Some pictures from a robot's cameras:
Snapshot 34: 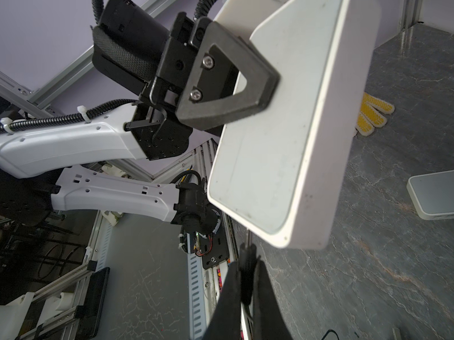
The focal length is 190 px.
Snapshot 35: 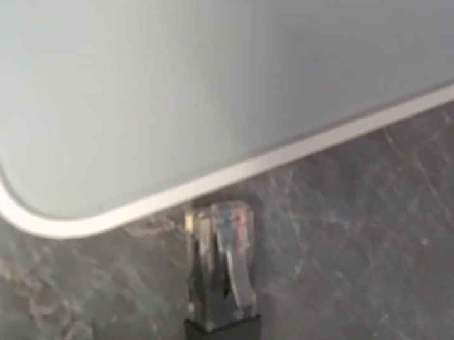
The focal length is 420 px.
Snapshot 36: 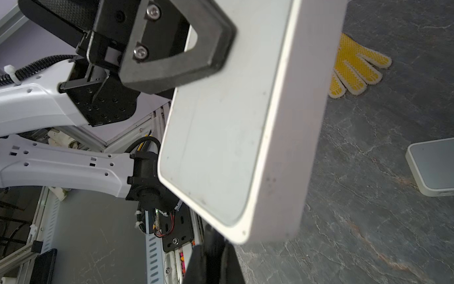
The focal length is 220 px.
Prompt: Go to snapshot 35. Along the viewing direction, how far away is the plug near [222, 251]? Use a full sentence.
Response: The distance from the camera to the plug near [222, 251] is 80 mm.

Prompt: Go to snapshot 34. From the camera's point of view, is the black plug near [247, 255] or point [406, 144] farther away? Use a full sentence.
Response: Between the black plug near [247, 255] and point [406, 144], the one that lies farther from the camera is point [406, 144].

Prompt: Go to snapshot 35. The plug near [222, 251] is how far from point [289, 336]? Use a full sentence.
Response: A straight line from point [289, 336] to the plug near [222, 251] would be 31 mm long.

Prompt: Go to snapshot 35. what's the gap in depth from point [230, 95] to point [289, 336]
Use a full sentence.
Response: Point [289, 336] is more remote from the camera than point [230, 95] by 21 mm.

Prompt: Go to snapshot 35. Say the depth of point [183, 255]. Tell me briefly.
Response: Looking through the camera, point [183, 255] is about 86 mm away.

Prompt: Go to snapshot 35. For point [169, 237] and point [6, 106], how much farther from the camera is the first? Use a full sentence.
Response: Along the optical axis, point [169, 237] is offset behind point [6, 106] by 22 mm.

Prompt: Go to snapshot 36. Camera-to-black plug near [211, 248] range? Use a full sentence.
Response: The black plug near [211, 248] lies at roughly 86 mm from the camera.

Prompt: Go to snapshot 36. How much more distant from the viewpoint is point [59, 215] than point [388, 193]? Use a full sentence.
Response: Point [59, 215] is more remote from the camera than point [388, 193] by 301 mm.

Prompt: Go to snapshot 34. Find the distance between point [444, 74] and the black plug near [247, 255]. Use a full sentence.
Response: Going straight from point [444, 74] to the black plug near [247, 255] covers 625 mm.

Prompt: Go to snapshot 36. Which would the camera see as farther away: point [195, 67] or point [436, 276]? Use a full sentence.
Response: Of the two, point [195, 67] and point [436, 276], the farther is point [436, 276].

